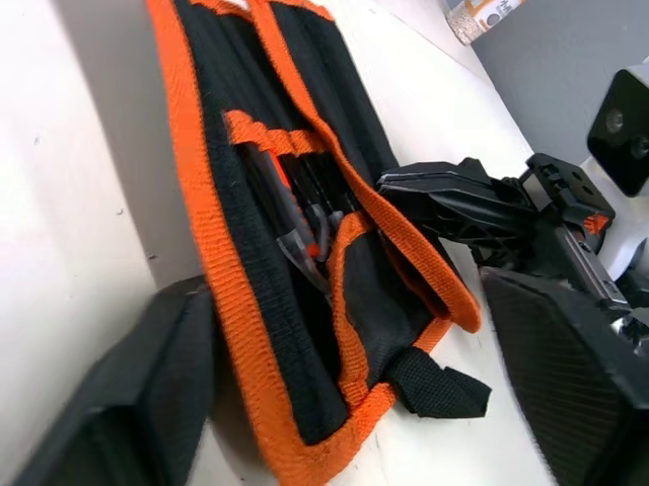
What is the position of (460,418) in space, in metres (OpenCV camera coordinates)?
(0.055, 0.071, 0.158)

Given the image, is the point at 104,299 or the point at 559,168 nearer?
the point at 104,299

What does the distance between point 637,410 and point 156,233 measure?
10.3cm

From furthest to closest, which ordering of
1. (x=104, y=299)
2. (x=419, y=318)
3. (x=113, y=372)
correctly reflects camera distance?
(x=419, y=318) → (x=104, y=299) → (x=113, y=372)

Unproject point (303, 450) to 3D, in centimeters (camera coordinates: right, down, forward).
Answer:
(-0.4, 4.6, 8.8)

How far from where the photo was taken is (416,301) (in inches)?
6.37

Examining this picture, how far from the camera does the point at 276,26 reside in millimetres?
163

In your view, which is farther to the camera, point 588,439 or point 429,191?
point 429,191

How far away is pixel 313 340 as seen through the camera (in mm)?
107

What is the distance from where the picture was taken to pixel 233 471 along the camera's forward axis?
0.284 feet

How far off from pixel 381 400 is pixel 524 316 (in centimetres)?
5.5

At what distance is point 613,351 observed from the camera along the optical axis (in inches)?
2.42

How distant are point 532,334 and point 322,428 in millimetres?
51

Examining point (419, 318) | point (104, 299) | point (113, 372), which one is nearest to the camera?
point (113, 372)

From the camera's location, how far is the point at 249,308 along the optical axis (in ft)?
0.299

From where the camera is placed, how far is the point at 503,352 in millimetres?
92

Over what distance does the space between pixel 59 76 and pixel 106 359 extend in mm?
84

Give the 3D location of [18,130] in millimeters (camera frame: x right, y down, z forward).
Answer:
(-71, -26, 93)

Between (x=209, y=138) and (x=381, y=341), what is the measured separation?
81mm

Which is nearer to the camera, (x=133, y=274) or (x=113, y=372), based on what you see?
(x=113, y=372)

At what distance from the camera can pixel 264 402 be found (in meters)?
0.086

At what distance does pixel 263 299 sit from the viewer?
9.4 cm

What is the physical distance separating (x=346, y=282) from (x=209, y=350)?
5.8 centimetres
